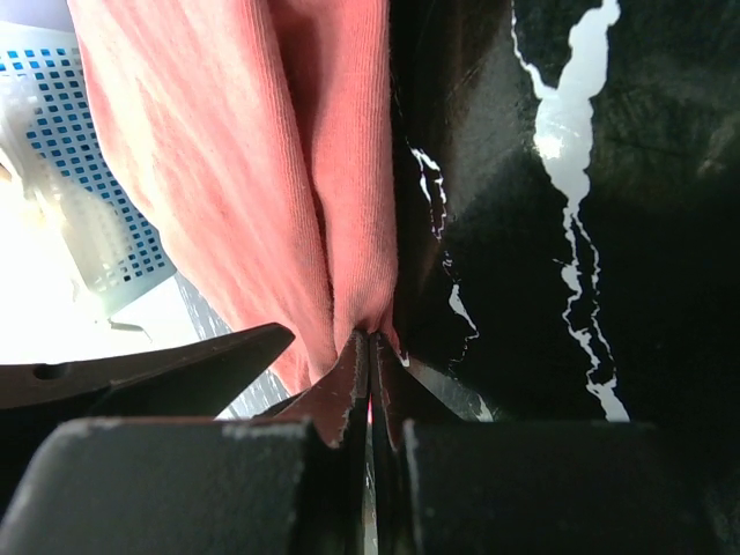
Q: What's the distance from my viewpoint to the cloth @ 290,174? (Unit: centimetres)
A: 11.9
Q: Which is farther from the spot the photo was taken from, the spot at 35,390 or the spot at 322,409?
A: spot at 35,390
Q: Is the spot at 495,42 nearer the camera than the spot at 303,35 is?
A: yes
Q: What distance separates the spot at 520,387 from the camera? (Unit: centimetres)
A: 10.4
Q: Please estimate how far the cloth @ 290,174 lies from the spot at 676,357. (Unit: centimetres)
A: 9.4
